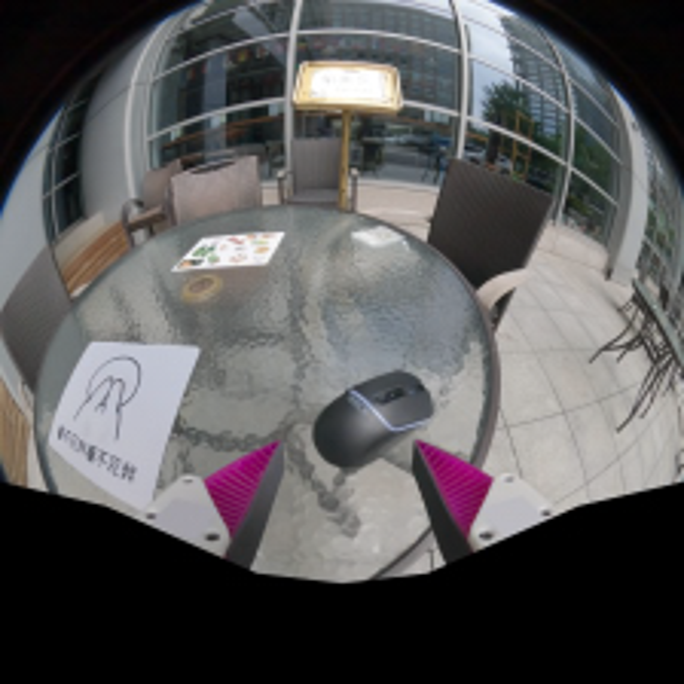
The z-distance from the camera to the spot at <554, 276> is 2191mm.
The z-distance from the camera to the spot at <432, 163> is 2375mm.
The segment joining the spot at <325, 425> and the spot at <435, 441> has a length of 106mm.
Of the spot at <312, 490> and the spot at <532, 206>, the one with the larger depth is the spot at <532, 206>.
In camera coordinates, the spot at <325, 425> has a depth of 212mm.
